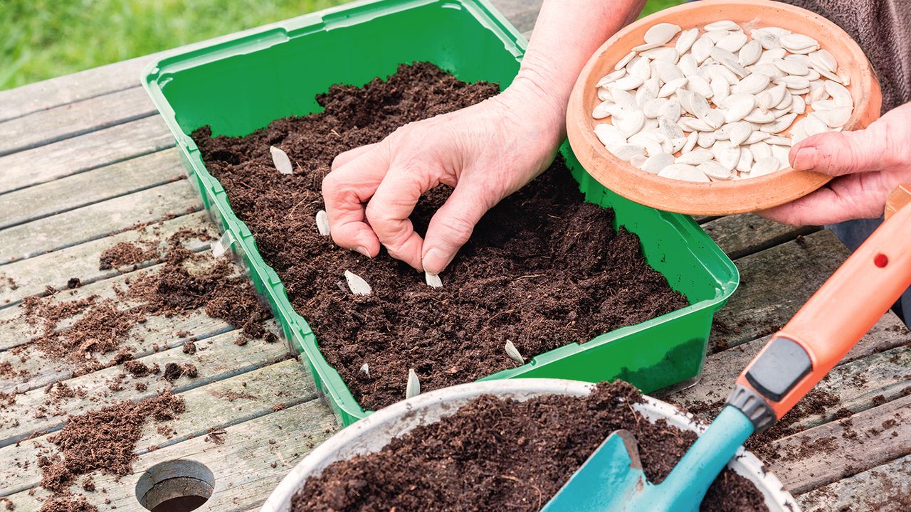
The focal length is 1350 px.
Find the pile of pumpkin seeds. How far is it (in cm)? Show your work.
Pixel: (719, 100)
Endpoints: (592, 115), (849, 84)
Size in the image = sqrt((849 - 592)^2 + (115 - 84)^2) = 259 px
Physical size: about 14.2 cm
Distance from the camera = focal length * physical size / size in the image = 1350 * 14.2 / 259 = 74.0 cm
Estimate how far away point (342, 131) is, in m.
0.886
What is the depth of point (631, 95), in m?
0.759
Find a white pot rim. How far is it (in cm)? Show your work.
Pixel: (471, 390)
Endpoints: (311, 452), (781, 485)
Size in the image = sqrt((781 - 311)^2 + (485 - 452)^2) = 471 px
Physical size: about 20.8 cm
Distance from the camera = focal length * physical size / size in the image = 1350 * 20.8 / 471 = 59.6 cm
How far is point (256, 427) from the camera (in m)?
0.704
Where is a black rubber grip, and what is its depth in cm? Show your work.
Pixel: (779, 369)
Endpoints: (756, 390), (803, 347)
Size in the image = sqrt((803 - 756)^2 + (390 - 347)^2) = 64 px
Physical size: about 2.6 cm
Distance from the camera = focal length * physical size / size in the image = 1350 * 2.6 / 64 = 54.8 cm
